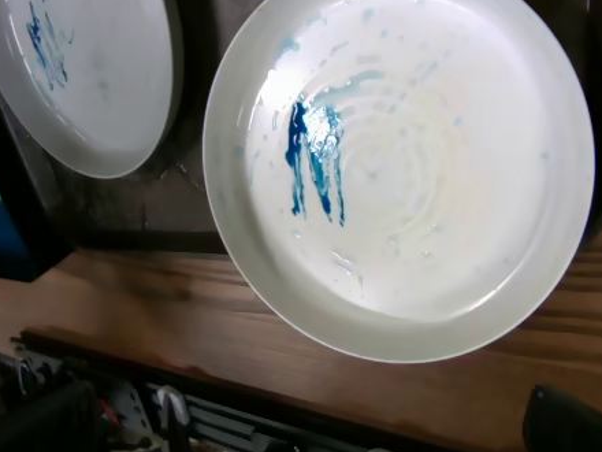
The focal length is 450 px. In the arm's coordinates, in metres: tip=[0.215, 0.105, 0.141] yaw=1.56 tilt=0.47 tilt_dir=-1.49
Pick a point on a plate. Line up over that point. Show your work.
Plate: pixel (400, 160)
Going straight down, the gripper lands at: (449, 195)
Gap right in the image ≈ -0.025 m
Gap up in the image ≈ 0.013 m
Image right, in the arm's axes = (cos(yaw), sin(yaw)) = (cos(1.56), sin(1.56)) = (0.011, 1.000)
Image up, in the arm's axes = (-sin(yaw), cos(yaw)) = (-1.000, 0.011)
Move = gap right * image right + gap up * image up = -0.025 * (0.011, 1.000) + 0.013 * (-1.000, 0.011) = (-0.013, -0.025) m
Goal = tip + move = (0.215, 0.105) + (-0.013, -0.025) = (0.202, 0.080) m
Distance to move = sqrt((-0.013)^2 + (-0.025)^2) = 0.028 m
Lined up before the move (within 0.02 m)? 0.028 >= 0.02, so no
